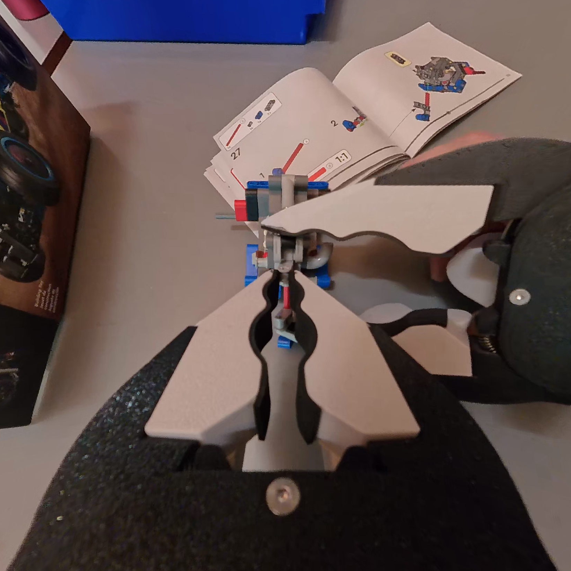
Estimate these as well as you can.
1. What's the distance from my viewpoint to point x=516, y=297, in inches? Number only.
3.9
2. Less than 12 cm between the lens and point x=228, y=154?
No.
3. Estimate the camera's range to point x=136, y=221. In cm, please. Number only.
23.3
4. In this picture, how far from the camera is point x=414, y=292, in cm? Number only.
19.1
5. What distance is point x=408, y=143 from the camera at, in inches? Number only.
9.1
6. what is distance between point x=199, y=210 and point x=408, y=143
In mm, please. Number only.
176
